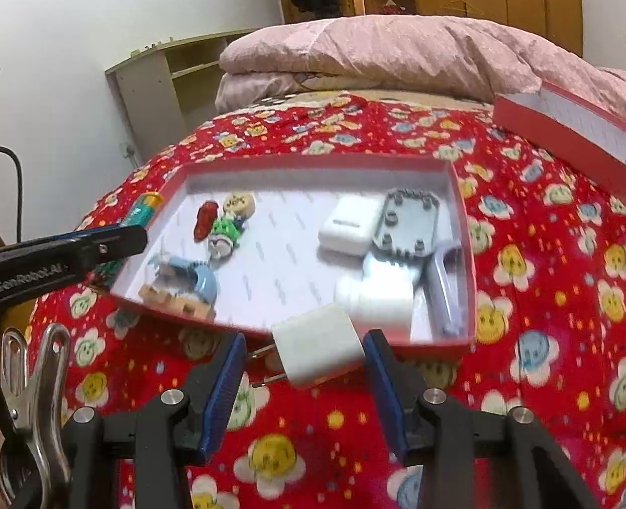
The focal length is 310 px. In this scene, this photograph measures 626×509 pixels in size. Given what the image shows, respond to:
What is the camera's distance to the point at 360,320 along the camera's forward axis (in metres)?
0.162

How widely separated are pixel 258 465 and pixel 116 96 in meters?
1.705

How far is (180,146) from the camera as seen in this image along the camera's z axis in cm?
50.9

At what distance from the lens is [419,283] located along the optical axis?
207 millimetres

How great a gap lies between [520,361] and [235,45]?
100.5 cm

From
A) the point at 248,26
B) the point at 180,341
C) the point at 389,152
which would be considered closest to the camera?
the point at 180,341

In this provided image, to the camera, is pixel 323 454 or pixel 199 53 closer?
pixel 323 454

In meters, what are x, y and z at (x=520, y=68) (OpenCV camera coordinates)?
(0.497, -0.442, 0.513)

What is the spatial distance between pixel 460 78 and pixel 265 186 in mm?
601

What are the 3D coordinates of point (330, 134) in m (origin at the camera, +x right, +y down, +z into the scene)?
(0.024, -0.162, 0.396)

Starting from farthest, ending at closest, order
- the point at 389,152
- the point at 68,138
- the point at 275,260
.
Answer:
the point at 68,138, the point at 389,152, the point at 275,260

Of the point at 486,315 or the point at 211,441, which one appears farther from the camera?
the point at 486,315

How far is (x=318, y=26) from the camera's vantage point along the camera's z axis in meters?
0.749

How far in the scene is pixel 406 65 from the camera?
0.623 metres

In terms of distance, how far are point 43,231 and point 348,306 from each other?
144.7cm

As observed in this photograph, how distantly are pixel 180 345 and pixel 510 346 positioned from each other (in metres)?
0.231

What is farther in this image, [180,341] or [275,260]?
[275,260]

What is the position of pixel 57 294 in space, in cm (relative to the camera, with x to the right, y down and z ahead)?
(-28.7, 4.5, 25.9)

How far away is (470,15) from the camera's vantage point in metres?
1.800

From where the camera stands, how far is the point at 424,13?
1955 mm

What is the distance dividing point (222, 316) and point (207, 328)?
0.017 metres

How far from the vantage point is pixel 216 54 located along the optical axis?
146.2 centimetres

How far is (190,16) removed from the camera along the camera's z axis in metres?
1.501
